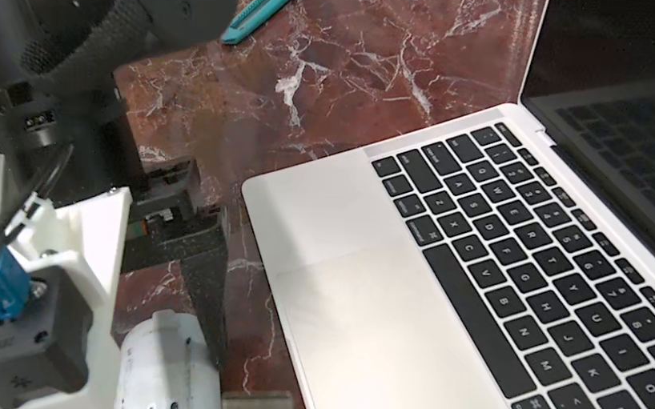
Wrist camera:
Depth comparison between the surface at (479, 35) and the surface at (489, 260): which is farther?
Answer: the surface at (479, 35)
Measure the surface at (640, 25) to the surface at (583, 350), straight line. Report lengths in metres.
Answer: roughly 0.16 m
depth check: the surface at (313, 181) beyond the surface at (583, 350)?
Answer: yes
camera to the surface at (640, 25) distance pls
Report lengths in metres.
Answer: roughly 0.31 m
Roughly how far is the surface at (355, 82) from the surface at (313, 181) in the actual scene in metres?
Answer: roughly 0.13 m
Depth of the surface at (355, 82) from the viewer in metres?
Answer: roughly 0.47 m
